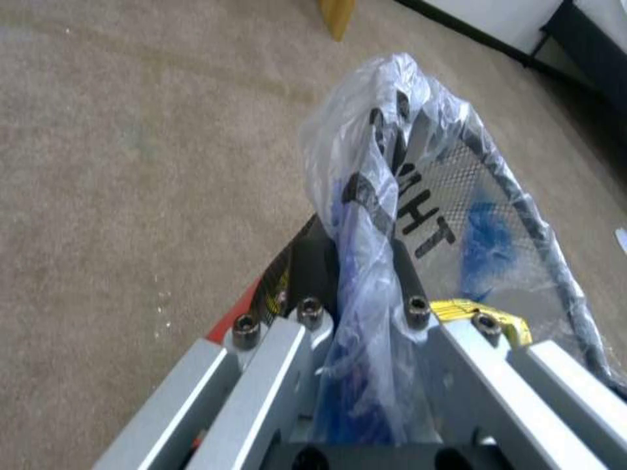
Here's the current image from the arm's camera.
- distance from the surface at [279, 360] to the surface at [439, 143] (mm): 136
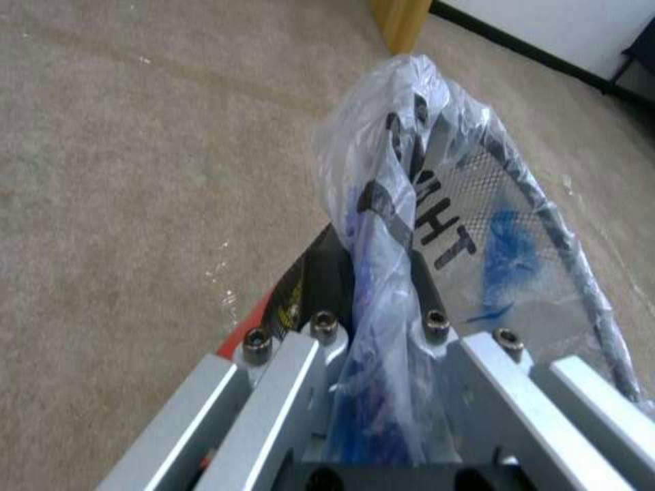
- distance from the surface at [205, 240] to the surface at [98, 208] (mm): 150
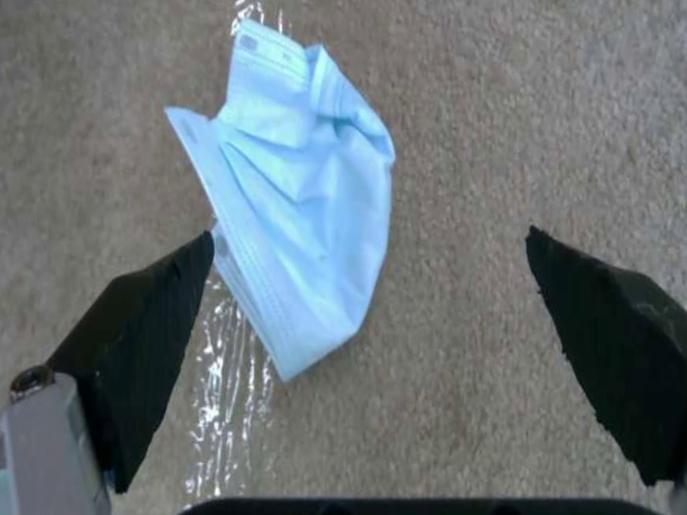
- distance from the surface at [373, 436] to the surface at [247, 17] (mm): 164
